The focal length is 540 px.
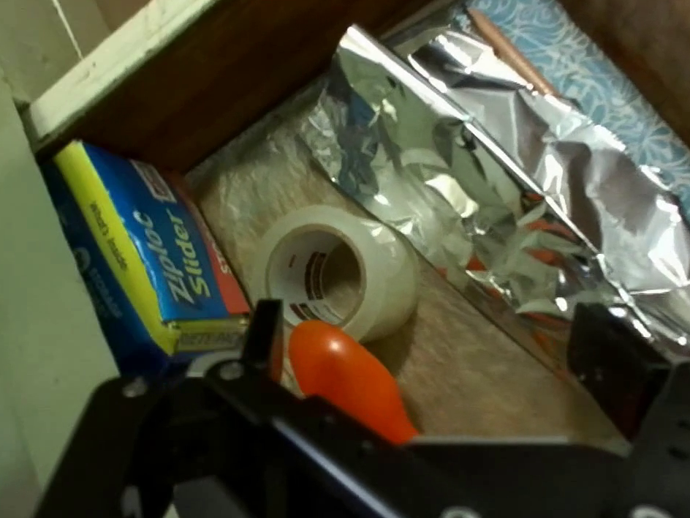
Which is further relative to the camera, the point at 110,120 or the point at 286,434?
the point at 110,120

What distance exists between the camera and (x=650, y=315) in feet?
0.609

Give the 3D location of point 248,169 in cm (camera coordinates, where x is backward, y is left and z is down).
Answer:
(-27.1, 4.9, -4.6)

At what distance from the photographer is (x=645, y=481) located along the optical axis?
3.05 inches

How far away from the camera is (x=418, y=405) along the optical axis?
231 millimetres

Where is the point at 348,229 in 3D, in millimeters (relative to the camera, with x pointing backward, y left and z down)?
(-199, -1, -11)

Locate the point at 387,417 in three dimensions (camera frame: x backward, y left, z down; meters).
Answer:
(-0.195, -0.015, 0.057)

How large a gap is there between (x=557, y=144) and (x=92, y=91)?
192 mm

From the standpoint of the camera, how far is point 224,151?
0.280 m

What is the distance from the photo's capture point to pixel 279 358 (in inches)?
5.67

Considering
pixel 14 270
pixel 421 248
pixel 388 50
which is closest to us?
pixel 14 270

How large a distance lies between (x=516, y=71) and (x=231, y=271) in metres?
0.162

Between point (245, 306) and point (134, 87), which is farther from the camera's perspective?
point (245, 306)

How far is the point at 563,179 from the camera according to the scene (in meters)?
0.220

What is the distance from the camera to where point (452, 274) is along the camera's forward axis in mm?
224

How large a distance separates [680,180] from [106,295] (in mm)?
234

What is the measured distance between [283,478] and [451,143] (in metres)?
0.144

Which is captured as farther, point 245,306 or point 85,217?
point 245,306

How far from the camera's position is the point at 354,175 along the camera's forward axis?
9.30 inches

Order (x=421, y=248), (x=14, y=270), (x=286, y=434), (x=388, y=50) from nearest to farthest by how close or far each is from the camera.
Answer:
(x=286, y=434)
(x=14, y=270)
(x=388, y=50)
(x=421, y=248)

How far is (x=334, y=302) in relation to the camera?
0.815 ft

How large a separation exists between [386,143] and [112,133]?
0.123 meters

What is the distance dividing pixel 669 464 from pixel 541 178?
0.508 feet
